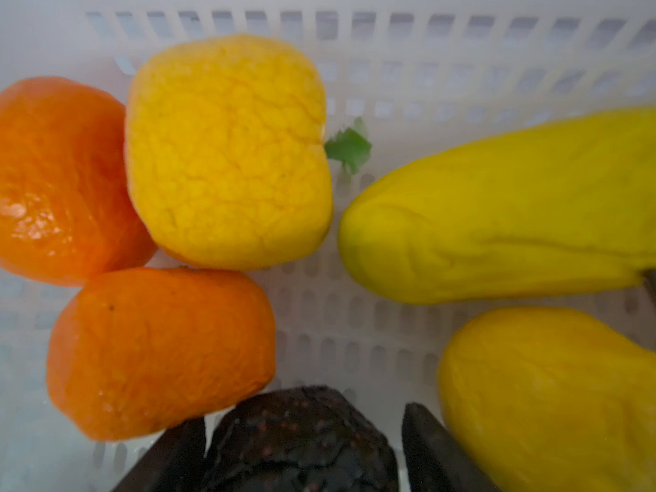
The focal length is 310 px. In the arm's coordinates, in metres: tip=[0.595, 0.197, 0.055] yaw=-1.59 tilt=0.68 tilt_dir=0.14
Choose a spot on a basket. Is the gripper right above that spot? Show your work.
Basket: pixel (438, 38)
Spot straight below the gripper: (296, 421)
Error right in the picture ≈ 0.045 m
Error up in the picture ≈ 0.103 m
Picture right, in the arm's axes = (cos(yaw), sin(yaw)) = (cos(-1.59), sin(-1.59)) = (-0.019, -1.000)
Picture up, in the arm's axes = (-sin(yaw), cos(yaw)) = (1.000, -0.019)
Move = error right × picture right + error up × picture up = 0.045 × (-0.019, -1.000) + 0.103 × (1.000, -0.019) = (0.102, -0.047) m
New position = tip + move = (0.595, 0.197) + (0.102, -0.047) = (0.697, 0.150) m
Distance to move = √(0.102² + (-0.047)²) = 0.112 m
Lined up (within 0.02 m)? 0.112 ≥ 0.02, so no
